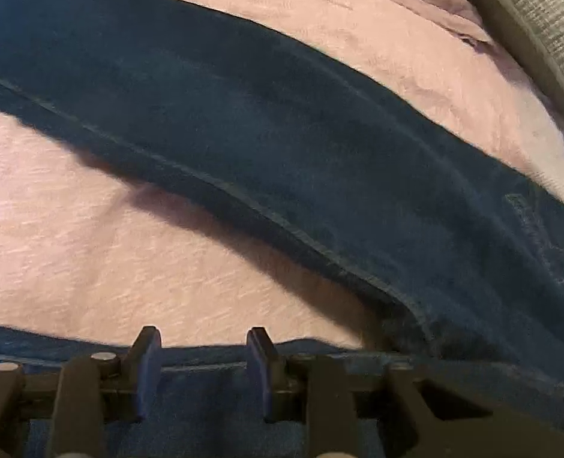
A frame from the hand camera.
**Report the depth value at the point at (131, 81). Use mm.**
255 mm

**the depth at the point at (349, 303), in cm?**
25 cm

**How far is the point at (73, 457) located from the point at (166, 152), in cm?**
20 cm

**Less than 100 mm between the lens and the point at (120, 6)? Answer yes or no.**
No

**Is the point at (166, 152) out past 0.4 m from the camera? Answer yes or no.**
No

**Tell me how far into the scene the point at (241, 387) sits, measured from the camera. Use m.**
0.18 m

